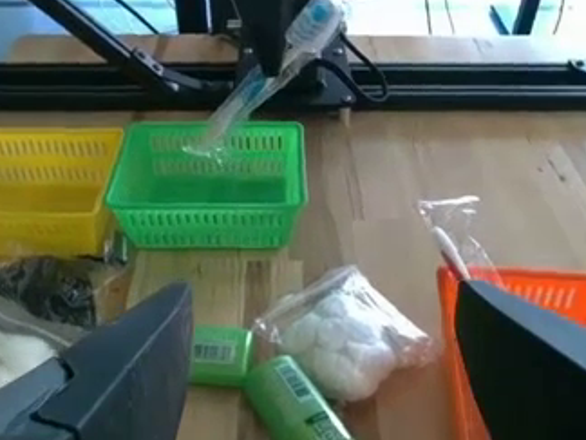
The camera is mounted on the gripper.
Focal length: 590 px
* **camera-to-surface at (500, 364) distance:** 9.0 cm.
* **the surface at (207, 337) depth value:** 38.3 cm.
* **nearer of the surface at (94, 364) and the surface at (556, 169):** The surface at (94, 364).
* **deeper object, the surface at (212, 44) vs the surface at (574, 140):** The surface at (212, 44).
